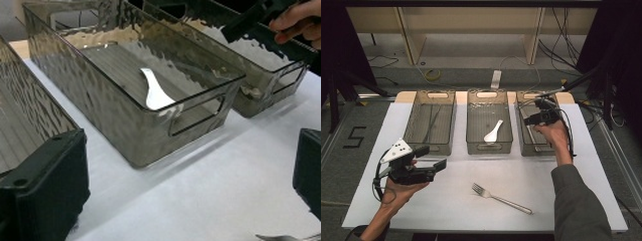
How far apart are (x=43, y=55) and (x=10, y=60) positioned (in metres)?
0.083

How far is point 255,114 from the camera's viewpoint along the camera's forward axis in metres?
0.392

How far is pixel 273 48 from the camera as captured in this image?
1.572ft

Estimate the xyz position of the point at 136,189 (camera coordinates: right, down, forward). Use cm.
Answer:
(-2.2, 6.5, 26.3)

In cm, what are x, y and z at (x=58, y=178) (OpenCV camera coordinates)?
(-2.8, 1.6, 7.8)

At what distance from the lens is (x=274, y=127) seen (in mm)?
385

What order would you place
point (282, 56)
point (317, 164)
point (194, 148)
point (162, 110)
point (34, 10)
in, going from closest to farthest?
point (317, 164)
point (162, 110)
point (194, 148)
point (34, 10)
point (282, 56)

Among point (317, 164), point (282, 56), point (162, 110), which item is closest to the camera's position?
point (317, 164)

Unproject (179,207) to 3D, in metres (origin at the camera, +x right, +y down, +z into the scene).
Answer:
(0.018, 0.080, 0.256)

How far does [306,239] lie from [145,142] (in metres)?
0.173

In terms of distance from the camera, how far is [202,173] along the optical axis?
294 mm

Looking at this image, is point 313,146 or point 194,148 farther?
point 194,148

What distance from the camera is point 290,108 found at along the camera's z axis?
1.428ft

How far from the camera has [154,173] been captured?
28.3cm

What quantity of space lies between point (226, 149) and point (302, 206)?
10.0cm

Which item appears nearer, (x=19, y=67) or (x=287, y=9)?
(x=19, y=67)

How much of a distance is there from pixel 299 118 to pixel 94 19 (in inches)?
13.82

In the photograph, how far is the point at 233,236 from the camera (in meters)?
0.242

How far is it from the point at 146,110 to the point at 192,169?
0.316 feet

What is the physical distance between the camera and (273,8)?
322 millimetres

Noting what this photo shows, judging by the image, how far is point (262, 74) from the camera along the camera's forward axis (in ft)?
1.138

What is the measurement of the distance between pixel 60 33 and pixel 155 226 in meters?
0.320

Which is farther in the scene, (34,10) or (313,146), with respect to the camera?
(34,10)
